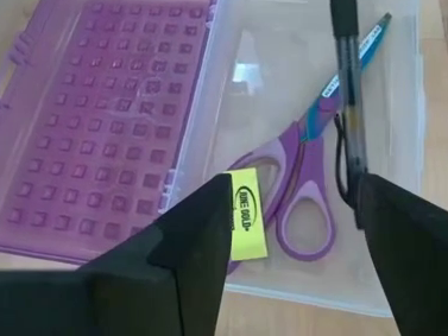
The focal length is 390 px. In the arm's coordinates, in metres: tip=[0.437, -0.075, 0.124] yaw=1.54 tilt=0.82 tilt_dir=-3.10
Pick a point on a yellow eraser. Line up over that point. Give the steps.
Yellow eraser: pixel (248, 228)
Where the gripper would land: (298, 253)
Error right in the picture: about -0.026 m
Error up in the picture: about 0.011 m
Picture right, in the arm's axes = (cos(yaw), sin(yaw)) = (cos(1.54), sin(1.54)) = (0.031, 1.000)
Picture up, in the arm's axes = (-sin(yaw), cos(yaw)) = (-1.000, 0.031)
Move = error right * picture right + error up * picture up = -0.026 * (0.031, 1.000) + 0.011 * (-1.000, 0.031) = (-0.012, -0.026) m
Goal = tip + move = (0.437, -0.075) + (-0.012, -0.026) = (0.425, -0.101) m
Length of the move = sqrt((-0.012)^2 + (-0.026)^2) = 0.029 m
Already lined up (within 0.02 m)? 0.029 >= 0.02, so no
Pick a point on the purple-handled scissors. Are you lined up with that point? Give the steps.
Purple-handled scissors: pixel (292, 150)
Where the gripper would land: (298, 253)
Error right in the picture: about -0.002 m
Error up in the picture: about 0.060 m
Picture right, in the arm's axes = (cos(yaw), sin(yaw)) = (cos(1.54), sin(1.54)) = (0.031, 1.000)
Picture up, in the arm's axes = (-sin(yaw), cos(yaw)) = (-1.000, 0.031)
Move = error right * picture right + error up * picture up = -0.002 * (0.031, 1.000) + 0.060 * (-1.000, 0.031) = (-0.060, 0.000) m
Goal = tip + move = (0.437, -0.075) + (-0.060, 0.000) = (0.377, -0.075) m
Length of the move = sqrt((-0.060)^2 + 0.000^2) = 0.060 m
Lined up (within 0.02 m)? 0.060 >= 0.02, so no
